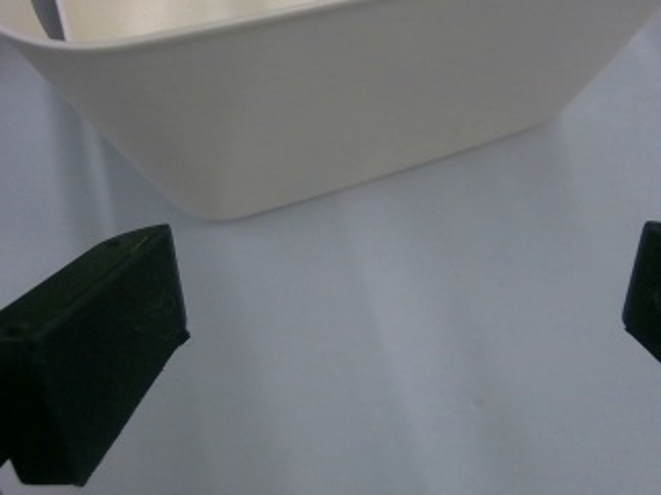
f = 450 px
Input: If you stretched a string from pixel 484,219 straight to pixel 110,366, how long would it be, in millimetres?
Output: 217 mm
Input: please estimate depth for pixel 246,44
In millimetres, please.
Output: 118 mm
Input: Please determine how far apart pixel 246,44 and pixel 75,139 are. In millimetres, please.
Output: 191 mm
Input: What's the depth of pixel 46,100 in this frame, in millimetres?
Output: 272 mm
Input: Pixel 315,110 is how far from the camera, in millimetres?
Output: 159 mm
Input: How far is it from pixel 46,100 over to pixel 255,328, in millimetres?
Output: 182 mm
